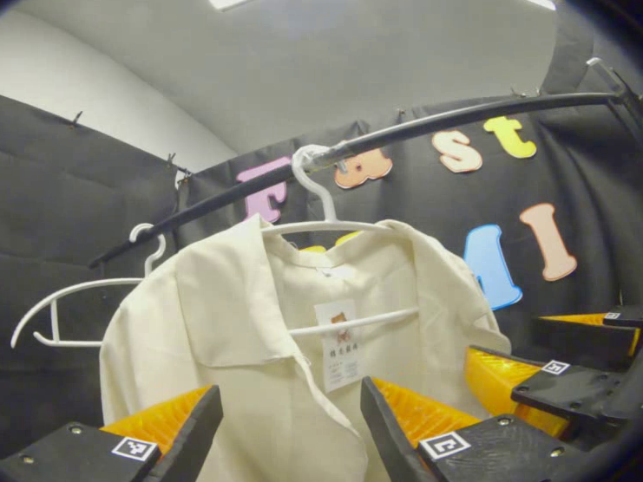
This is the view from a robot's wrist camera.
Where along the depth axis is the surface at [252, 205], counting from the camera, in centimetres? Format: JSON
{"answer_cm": 115.3}
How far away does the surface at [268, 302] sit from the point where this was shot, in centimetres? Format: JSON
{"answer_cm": 14.5}
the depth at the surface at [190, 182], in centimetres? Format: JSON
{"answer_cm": 131.9}
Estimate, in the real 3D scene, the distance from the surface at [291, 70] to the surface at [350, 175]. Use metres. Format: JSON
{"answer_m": 1.412}
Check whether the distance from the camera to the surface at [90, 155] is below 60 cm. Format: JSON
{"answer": false}
